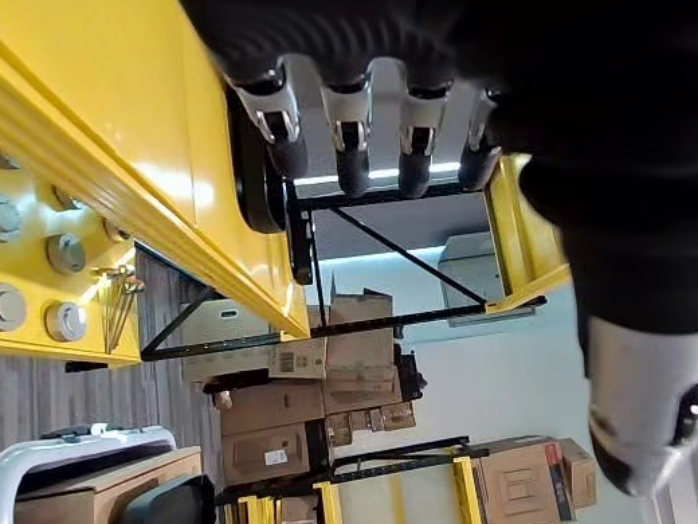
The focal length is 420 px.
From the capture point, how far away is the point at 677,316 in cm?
9.0

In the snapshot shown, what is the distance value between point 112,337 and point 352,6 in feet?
4.144

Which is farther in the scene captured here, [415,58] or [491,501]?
[491,501]

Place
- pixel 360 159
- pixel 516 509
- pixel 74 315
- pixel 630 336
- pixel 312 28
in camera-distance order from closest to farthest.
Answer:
pixel 312 28 → pixel 630 336 → pixel 360 159 → pixel 74 315 → pixel 516 509

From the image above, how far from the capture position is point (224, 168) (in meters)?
0.624

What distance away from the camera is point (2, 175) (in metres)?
0.883

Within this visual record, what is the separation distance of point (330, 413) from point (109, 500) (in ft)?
5.950

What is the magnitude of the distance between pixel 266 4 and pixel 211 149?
1.763 feet

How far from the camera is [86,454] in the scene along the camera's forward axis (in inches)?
21.41

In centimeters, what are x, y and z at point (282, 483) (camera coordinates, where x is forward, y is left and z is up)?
(207.7, 34.5, -114.8)

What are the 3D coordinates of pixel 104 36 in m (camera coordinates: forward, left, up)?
(0.343, 0.179, 0.164)

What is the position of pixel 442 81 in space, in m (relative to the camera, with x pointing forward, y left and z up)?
(0.142, -0.031, 0.059)

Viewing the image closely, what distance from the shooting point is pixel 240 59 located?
0.097 metres

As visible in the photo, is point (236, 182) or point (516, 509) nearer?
point (236, 182)

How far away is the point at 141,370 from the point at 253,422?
807 millimetres

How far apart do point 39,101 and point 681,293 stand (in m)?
0.307

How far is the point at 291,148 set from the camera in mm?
164

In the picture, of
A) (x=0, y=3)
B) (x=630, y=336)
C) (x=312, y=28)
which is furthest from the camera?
(x=0, y=3)

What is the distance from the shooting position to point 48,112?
0.259m

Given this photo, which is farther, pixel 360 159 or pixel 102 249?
pixel 102 249

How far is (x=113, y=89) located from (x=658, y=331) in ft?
1.236

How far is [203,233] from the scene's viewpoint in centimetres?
46.7

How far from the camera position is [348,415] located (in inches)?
89.93
